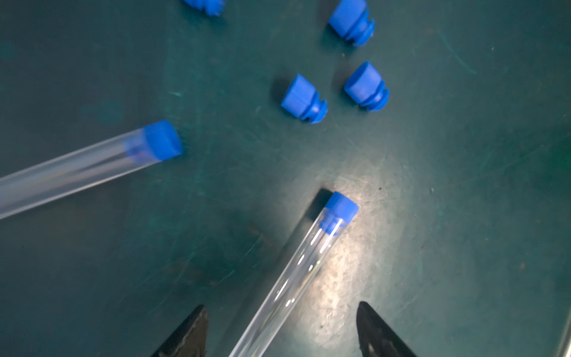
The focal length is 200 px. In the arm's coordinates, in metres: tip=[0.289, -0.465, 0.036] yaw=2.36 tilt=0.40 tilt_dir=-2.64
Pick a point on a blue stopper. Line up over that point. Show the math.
Blue stopper: pixel (302, 103)
Spot straight below the gripper: (278, 277)
Error right in the image ≈ 0.011 m
Error up in the image ≈ 0.088 m
Image right, in the arm's axes = (cos(yaw), sin(yaw)) = (cos(2.36), sin(2.36)) = (-0.710, 0.704)
Image up, in the arm's axes = (-sin(yaw), cos(yaw)) = (-0.704, -0.710)
Move = error right × image right + error up × image up = 0.011 × (-0.710, 0.704) + 0.088 × (-0.704, -0.710) = (-0.070, -0.055) m
Goal = tip + move = (0.289, -0.465) + (-0.070, -0.055) = (0.219, -0.520) m
Length of the move = √((-0.070)² + (-0.055)²) = 0.089 m
Lined up to begin with (within 0.02 m)? 0.089 ≥ 0.02, so no
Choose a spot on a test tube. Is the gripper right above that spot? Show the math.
Test tube: pixel (151, 144)
Spot straight below the gripper: (278, 277)
Error right in the image ≈ -0.059 m
Error up in the image ≈ 0.070 m
Image right, in the arm's axes = (cos(yaw), sin(yaw)) = (cos(2.36), sin(2.36)) = (-0.710, 0.704)
Image up, in the arm's axes = (-sin(yaw), cos(yaw)) = (-0.704, -0.710)
Move = error right × image right + error up × image up = -0.059 × (-0.710, 0.704) + 0.070 × (-0.704, -0.710) = (-0.007, -0.091) m
Goal = tip + move = (0.289, -0.465) + (-0.007, -0.091) = (0.282, -0.556) m
Length of the move = √((-0.007)² + (-0.091)²) = 0.091 m
Lined up (within 0.02 m)? 0.091 ≥ 0.02, so no
